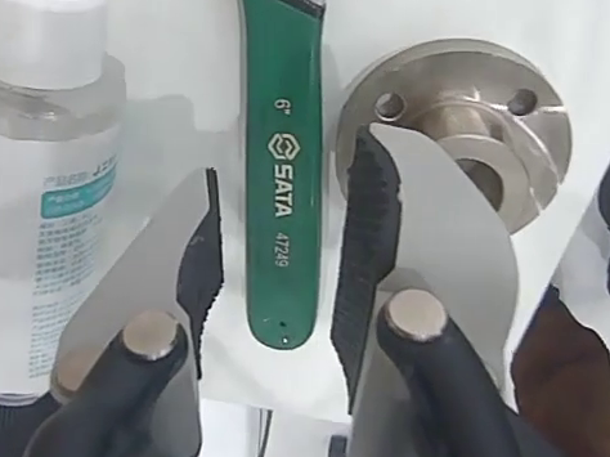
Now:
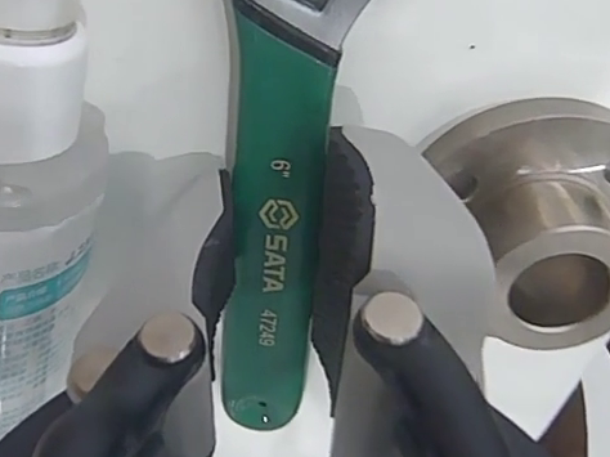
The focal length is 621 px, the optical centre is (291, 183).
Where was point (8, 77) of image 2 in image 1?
[48, 21]
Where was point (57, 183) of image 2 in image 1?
[86, 107]
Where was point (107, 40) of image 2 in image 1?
[125, 3]
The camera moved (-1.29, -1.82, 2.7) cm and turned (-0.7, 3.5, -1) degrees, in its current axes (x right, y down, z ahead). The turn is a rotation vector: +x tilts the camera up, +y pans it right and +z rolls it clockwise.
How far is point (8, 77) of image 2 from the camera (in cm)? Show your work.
Same point in image 1: (48, 21)
Lens distortion: small
Corrected for the turn = (48, 21) rotated by (0.7, -3.5, 1) degrees = (5, 4)
Disparity in y = 4 − 77 = -73 px
Pixels from centre = 4 − 183 = -179 px
Depth = (focal length × move down − pixels from centre × move ahead) ÷ disparity = (621 × (-1.82) − (-179) × 2.7) ÷ (-73) = (-1130.22 − (-483.3)) ÷ (-73) = -646.92 ÷ (-73) = 8.9 cm
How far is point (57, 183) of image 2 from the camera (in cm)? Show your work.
Same point in image 1: (86, 107)
Lens distortion: small
Corrected for the turn = (86, 107) rotated by (0.7, -3.5, 1) degrees = (44, 93)
Disparity in y = 93 − 183 = -90 px
Pixels from centre = 93 − 183 = -90 px
Depth = (focal length × move down − pixels from centre × move ahead) ÷ disparity = (621 × (-1.82) − (-90) × 2.7) ÷ (-90) = (-1130.22 − (-243)) ÷ (-90) = -887.22 ÷ (-90) = 9.9 cm
